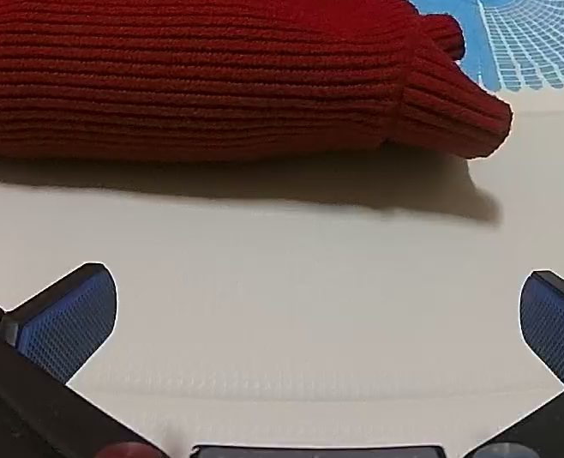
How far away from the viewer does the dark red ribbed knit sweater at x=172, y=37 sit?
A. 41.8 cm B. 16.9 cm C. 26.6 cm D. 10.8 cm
C
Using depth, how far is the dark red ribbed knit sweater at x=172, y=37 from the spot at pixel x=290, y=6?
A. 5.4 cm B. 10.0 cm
A
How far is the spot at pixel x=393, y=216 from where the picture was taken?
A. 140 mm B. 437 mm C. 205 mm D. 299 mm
D
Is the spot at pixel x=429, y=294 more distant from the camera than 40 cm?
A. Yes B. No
B
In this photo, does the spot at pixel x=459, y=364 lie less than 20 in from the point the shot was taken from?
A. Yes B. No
A
